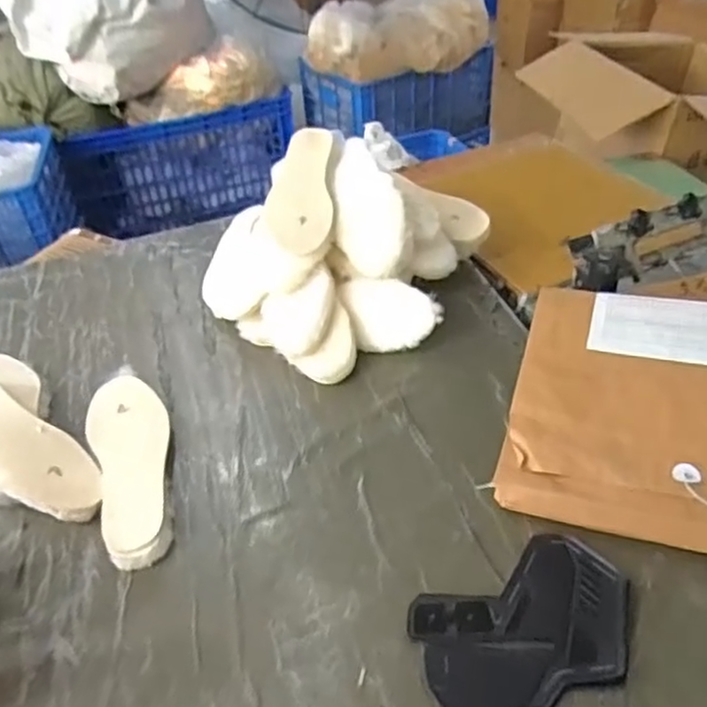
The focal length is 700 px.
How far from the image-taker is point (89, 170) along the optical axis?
2.067 m

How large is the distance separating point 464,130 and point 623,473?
1880 mm

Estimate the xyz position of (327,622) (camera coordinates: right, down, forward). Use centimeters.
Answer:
(-2.3, 24.1, 62.4)

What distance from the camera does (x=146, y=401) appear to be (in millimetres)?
843

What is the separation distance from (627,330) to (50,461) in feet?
2.109

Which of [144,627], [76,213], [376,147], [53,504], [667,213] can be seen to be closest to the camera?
[144,627]

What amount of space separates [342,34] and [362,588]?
1.734 m

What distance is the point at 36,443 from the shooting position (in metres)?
0.753

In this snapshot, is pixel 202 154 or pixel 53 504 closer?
pixel 53 504

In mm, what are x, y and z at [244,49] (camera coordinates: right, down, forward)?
(-327, -909, 2077)

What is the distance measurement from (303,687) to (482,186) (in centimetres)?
87.2

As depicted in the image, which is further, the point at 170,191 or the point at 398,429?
the point at 170,191

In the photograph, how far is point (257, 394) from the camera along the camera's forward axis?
33.31 inches

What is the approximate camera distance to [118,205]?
2191mm

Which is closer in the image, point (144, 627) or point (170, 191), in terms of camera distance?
point (144, 627)

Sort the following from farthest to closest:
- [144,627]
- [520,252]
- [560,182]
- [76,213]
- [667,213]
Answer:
[76,213] > [560,182] > [520,252] > [667,213] > [144,627]

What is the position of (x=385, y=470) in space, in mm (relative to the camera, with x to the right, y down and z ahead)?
(34, 125, 741)

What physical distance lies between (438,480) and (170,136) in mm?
1740

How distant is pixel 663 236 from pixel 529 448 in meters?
0.405

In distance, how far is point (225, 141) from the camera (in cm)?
221.1

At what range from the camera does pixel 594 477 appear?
2.186 ft

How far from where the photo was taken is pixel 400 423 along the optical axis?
788 mm

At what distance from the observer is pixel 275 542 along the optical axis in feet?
2.278
